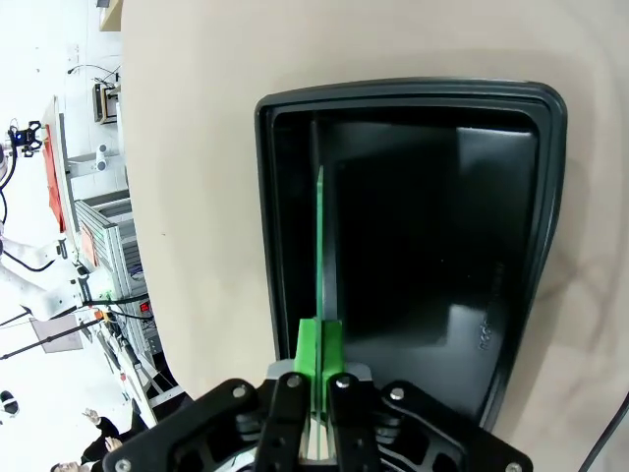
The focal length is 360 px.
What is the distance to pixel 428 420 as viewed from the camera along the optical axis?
0.086 meters

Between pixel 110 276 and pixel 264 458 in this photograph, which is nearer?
pixel 264 458

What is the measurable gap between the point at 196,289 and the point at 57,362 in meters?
2.953

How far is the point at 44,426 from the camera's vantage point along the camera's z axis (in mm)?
2232

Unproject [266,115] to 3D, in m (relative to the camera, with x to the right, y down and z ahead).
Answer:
(-0.023, -0.065, 0.166)

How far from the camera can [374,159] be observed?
16.1 cm

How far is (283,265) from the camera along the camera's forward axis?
7.60 inches

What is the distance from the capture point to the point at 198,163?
28.0 centimetres

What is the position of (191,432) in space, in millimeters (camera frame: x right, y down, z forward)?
(-34, 52, 84)

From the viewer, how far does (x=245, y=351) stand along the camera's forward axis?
0.309m

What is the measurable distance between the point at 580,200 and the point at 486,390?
0.100 metres

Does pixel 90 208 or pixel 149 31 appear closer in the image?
pixel 149 31

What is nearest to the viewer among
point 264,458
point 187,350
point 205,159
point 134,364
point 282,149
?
point 264,458

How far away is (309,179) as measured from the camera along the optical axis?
0.622 feet

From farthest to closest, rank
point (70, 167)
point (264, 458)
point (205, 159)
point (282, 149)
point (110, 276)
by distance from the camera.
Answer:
1. point (110, 276)
2. point (70, 167)
3. point (205, 159)
4. point (282, 149)
5. point (264, 458)

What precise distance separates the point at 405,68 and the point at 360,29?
0.033 metres

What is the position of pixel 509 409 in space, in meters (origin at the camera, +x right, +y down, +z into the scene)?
(0.097, 0.081, 0.142)

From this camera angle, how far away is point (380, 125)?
154 mm

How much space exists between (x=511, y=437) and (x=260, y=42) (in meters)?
0.268

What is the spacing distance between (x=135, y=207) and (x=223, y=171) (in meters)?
0.248

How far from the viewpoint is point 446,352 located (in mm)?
161

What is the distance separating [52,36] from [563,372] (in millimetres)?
3206

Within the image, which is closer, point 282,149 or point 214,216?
point 282,149
